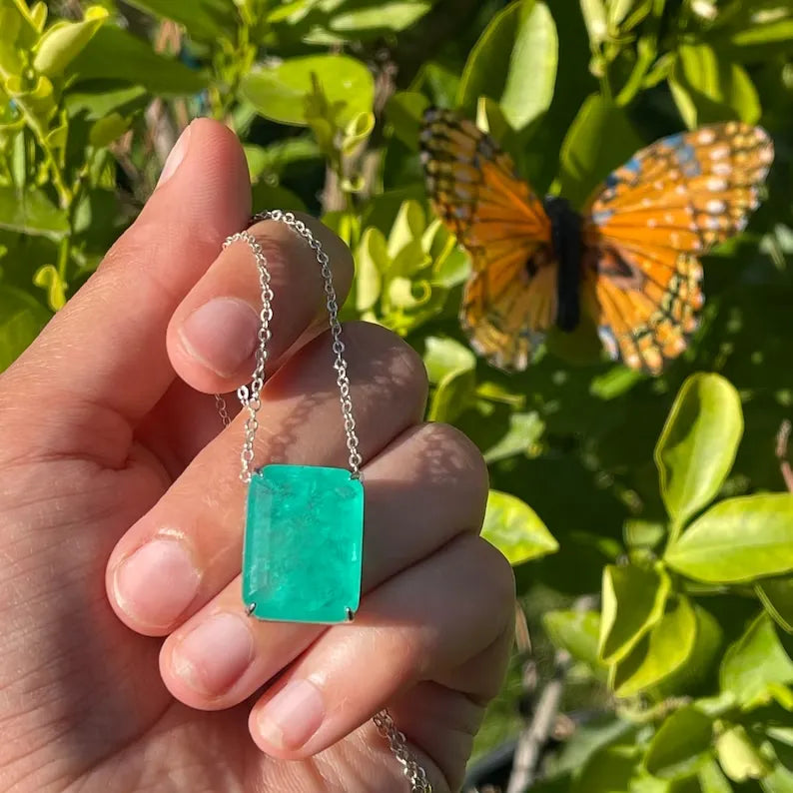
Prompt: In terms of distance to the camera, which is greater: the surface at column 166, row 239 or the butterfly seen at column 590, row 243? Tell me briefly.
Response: The butterfly seen at column 590, row 243.

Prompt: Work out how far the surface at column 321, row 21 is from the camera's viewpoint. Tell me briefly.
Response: The surface at column 321, row 21 sits about 30.7 cm away.

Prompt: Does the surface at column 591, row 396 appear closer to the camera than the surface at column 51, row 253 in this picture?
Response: no

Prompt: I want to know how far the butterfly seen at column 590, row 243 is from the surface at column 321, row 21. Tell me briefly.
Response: Best guess: 8.9 cm.

